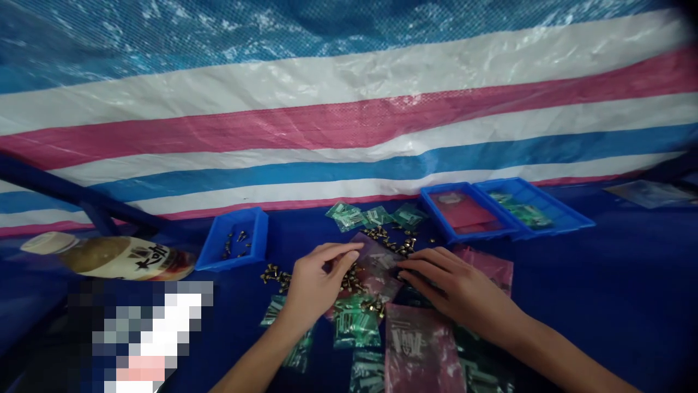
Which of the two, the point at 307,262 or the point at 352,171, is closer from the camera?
the point at 307,262

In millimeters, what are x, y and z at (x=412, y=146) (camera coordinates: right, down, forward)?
(105, -111, 281)

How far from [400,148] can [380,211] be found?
17.6 cm

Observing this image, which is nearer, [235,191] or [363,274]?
[363,274]

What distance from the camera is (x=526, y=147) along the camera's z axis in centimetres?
30.5

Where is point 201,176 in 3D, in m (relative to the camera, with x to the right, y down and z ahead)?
(-0.317, -0.061, 0.371)

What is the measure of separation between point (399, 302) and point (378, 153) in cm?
28.9

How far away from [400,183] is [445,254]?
194 millimetres

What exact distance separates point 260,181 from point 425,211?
37.0 cm

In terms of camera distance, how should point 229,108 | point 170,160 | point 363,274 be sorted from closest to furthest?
point 229,108
point 363,274
point 170,160

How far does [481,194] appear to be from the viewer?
12.60 inches

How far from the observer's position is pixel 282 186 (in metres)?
0.405

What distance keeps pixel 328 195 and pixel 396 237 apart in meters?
0.192

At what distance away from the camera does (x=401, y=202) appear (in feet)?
1.297

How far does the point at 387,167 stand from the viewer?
0.331m

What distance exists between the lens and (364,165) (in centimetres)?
32.9

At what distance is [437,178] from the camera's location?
364 mm

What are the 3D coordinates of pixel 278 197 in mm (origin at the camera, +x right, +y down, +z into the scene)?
(-171, -2, 421)

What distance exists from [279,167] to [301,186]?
0.078 metres

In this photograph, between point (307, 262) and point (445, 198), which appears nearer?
point (307, 262)

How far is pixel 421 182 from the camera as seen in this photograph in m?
0.365

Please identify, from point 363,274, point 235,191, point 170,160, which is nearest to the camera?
point 363,274

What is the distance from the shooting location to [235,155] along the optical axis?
304mm
